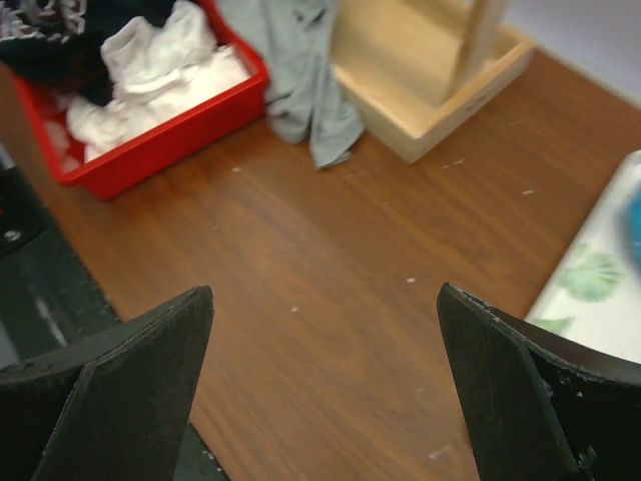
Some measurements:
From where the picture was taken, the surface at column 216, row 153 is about 0.55 m away.
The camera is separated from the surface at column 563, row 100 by 0.55 m.
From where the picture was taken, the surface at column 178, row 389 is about 0.12 m away.
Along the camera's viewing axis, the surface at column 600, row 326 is 0.42 m out.
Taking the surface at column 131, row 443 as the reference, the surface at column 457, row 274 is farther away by 0.37 m.
